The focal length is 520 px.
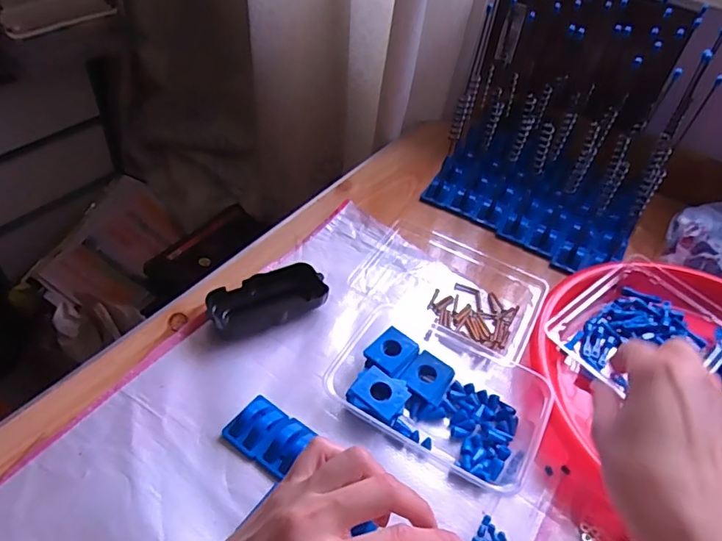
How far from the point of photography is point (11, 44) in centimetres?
85.1

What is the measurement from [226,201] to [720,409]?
104.4cm

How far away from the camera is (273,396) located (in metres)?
0.437

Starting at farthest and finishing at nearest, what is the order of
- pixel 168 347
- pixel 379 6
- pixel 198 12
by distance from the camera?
pixel 198 12 > pixel 379 6 > pixel 168 347

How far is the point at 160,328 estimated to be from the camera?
1.562 ft

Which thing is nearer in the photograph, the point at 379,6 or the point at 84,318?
the point at 379,6

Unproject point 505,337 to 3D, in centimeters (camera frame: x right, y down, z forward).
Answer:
(14.0, 6.5, 50.4)

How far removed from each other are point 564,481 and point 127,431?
34.3 centimetres

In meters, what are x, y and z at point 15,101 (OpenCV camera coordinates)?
(-0.625, -0.305, 0.938)

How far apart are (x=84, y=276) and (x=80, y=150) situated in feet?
0.872

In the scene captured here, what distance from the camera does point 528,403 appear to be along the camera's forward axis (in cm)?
43.7

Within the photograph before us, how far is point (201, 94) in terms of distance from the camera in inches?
46.12

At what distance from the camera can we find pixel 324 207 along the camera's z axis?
0.625 meters

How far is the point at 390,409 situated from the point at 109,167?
1.021 m

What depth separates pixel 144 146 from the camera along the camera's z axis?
1178mm

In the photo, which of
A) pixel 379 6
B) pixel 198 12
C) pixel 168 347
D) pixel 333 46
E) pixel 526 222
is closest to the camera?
pixel 168 347

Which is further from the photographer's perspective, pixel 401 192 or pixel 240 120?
pixel 240 120

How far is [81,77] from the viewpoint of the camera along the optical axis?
1004 mm

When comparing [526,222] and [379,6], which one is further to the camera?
[379,6]

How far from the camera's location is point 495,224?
24.73 inches

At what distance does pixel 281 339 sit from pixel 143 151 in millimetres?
883

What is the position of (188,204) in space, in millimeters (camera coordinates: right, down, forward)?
(-393, -150, 1182)
